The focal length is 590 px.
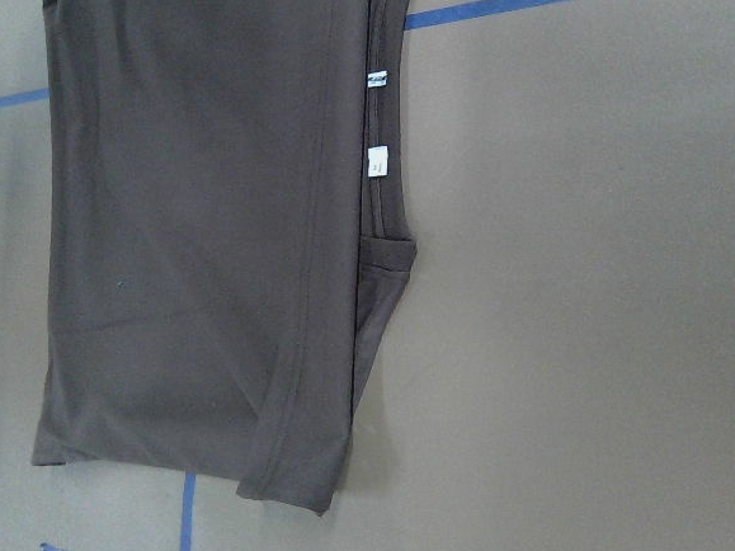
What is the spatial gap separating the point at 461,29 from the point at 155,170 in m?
0.260

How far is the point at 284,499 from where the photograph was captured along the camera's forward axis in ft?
1.262

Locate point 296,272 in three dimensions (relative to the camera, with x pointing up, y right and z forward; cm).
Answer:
(0.2, -4.7, 39.0)

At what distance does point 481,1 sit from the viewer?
1.129 feet

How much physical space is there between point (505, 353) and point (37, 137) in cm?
47.5

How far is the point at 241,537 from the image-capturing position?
1.313 ft

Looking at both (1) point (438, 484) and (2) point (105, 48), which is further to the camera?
(2) point (105, 48)

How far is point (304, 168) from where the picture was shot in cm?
39.5

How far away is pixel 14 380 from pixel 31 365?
2.7 centimetres

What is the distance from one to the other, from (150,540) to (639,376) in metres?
0.368

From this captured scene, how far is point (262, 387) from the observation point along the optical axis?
397 mm

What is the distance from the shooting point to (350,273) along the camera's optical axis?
1.213ft

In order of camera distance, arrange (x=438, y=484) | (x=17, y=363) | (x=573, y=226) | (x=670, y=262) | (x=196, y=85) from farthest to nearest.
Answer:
1. (x=17, y=363)
2. (x=196, y=85)
3. (x=438, y=484)
4. (x=573, y=226)
5. (x=670, y=262)

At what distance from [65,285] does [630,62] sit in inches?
18.23

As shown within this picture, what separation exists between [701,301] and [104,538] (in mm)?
459

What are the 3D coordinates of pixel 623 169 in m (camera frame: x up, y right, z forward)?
(0.055, 0.132, 0.299)

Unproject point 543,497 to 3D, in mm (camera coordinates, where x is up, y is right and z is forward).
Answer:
(-116, 92, 306)

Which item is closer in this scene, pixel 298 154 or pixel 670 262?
pixel 670 262

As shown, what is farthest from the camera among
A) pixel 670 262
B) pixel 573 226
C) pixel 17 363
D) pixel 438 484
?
pixel 17 363

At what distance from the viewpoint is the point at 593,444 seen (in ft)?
0.972

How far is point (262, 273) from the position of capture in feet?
1.327

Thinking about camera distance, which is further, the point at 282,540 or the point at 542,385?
the point at 282,540

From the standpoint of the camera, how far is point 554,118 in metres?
0.319
